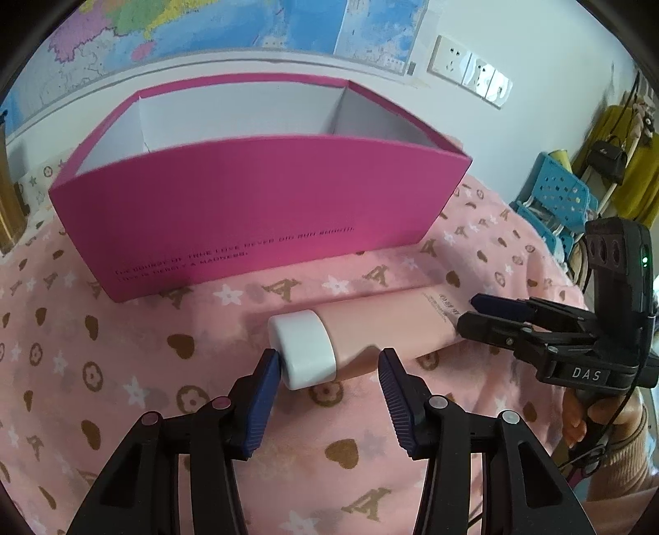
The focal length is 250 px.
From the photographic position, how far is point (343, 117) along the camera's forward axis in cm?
30.0

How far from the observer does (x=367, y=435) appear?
4.92 inches

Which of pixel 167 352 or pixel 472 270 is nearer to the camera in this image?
pixel 167 352

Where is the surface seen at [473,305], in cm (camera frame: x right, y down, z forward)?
(12.6, 1.5, 19.8)

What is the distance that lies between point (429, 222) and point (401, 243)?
0.034 m

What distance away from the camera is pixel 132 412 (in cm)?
10.0

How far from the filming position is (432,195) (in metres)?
0.183

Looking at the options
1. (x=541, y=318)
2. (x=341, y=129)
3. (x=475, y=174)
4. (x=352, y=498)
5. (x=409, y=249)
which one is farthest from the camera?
(x=475, y=174)

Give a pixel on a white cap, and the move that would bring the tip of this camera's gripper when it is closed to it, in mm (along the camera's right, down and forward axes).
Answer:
(303, 350), offset (-12, -6, -16)

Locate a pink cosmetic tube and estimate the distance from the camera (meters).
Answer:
[383, 325], 0.137 meters

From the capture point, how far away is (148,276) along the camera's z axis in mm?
134

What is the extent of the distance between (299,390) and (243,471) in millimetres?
57

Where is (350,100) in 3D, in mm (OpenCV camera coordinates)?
(27, -256, 274)

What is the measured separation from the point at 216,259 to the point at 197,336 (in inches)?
2.00

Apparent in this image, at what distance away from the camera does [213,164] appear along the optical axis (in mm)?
99

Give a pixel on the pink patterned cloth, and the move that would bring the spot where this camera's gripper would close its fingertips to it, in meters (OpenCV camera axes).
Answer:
(124,338), offset (-0.136, -0.002, -0.007)

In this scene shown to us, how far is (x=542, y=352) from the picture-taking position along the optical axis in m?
0.105

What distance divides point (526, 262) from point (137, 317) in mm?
422

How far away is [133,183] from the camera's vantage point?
0.084m

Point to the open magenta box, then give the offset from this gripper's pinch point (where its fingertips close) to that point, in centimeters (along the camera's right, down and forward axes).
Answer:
(264,198), offset (-3.6, -8.4, -0.2)
